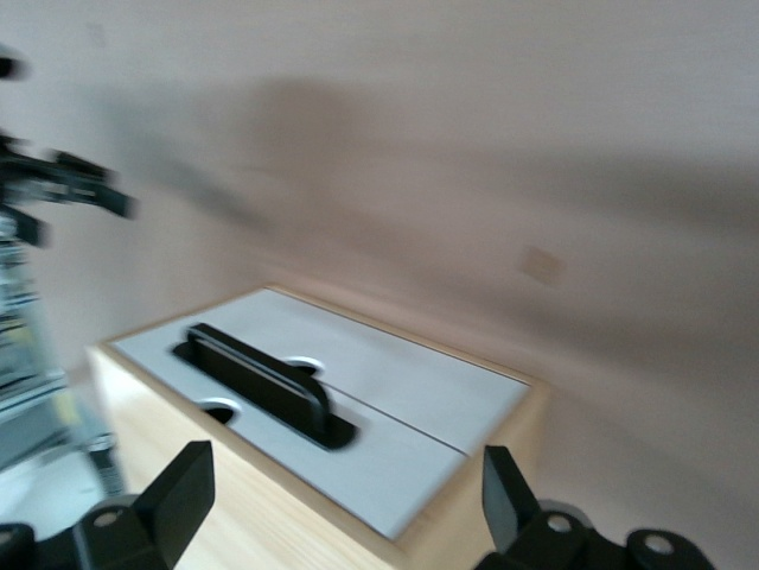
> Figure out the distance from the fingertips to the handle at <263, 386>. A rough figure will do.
19 centimeters
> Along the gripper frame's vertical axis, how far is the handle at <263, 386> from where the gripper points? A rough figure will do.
down by 3 centimeters
